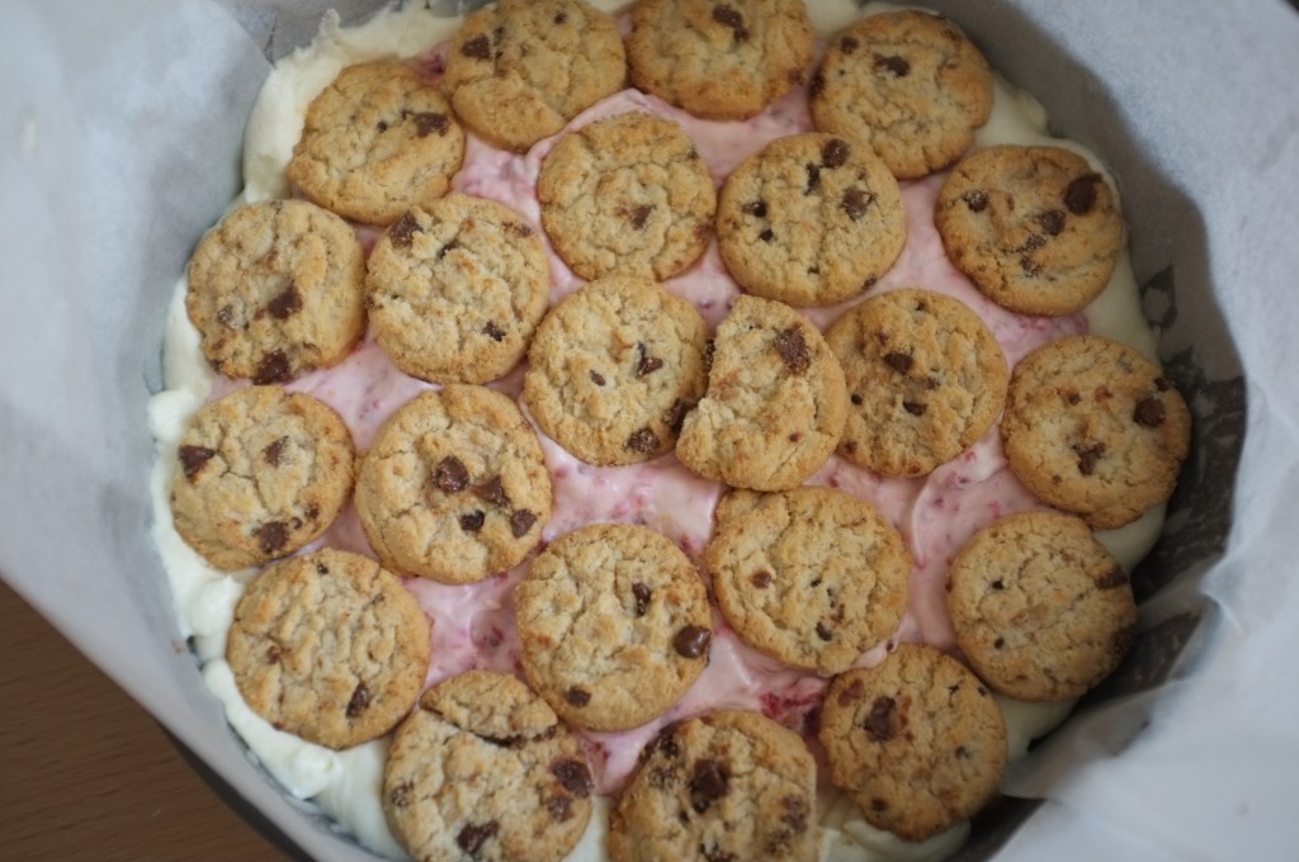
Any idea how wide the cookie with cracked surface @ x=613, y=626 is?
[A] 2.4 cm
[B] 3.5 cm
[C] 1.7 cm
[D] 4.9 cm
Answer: [D]
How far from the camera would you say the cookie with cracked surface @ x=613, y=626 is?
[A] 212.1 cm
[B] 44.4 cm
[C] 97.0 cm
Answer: [B]
